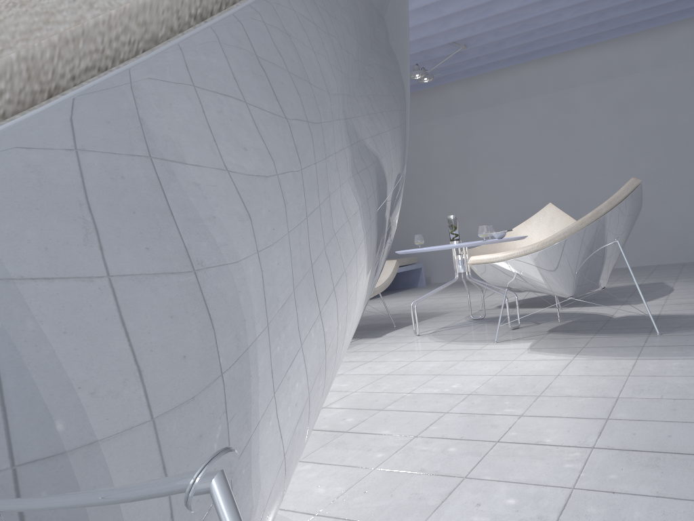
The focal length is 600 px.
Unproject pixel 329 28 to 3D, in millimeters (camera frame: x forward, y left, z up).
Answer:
(249, 7, 96)

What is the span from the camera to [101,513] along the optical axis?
263 millimetres

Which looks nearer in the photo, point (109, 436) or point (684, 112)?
point (109, 436)

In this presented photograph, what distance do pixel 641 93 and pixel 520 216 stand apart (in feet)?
6.15

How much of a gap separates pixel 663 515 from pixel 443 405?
3.25 feet

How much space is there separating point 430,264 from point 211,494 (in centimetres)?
786

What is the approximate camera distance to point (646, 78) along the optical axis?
6.59m

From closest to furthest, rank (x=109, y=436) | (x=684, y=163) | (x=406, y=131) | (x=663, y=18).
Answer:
(x=109, y=436)
(x=406, y=131)
(x=663, y=18)
(x=684, y=163)

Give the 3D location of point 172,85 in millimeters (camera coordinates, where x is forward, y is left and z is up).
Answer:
(196, 57, 57)

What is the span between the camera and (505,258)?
9.61 ft

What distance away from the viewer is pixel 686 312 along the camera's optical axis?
338 centimetres

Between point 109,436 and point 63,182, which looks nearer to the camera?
point 63,182

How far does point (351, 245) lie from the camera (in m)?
0.37

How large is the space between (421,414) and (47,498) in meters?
1.88

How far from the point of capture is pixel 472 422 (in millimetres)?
1870

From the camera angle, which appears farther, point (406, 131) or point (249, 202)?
point (406, 131)

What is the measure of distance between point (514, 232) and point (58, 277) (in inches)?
192

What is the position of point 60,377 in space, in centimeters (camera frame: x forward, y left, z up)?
(21, 10, -4)

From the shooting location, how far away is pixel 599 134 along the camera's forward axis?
6.88m

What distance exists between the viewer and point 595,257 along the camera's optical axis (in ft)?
9.59

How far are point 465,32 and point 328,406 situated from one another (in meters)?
4.54

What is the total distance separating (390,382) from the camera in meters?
2.55

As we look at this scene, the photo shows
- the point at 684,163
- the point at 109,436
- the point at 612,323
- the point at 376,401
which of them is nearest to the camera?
the point at 109,436
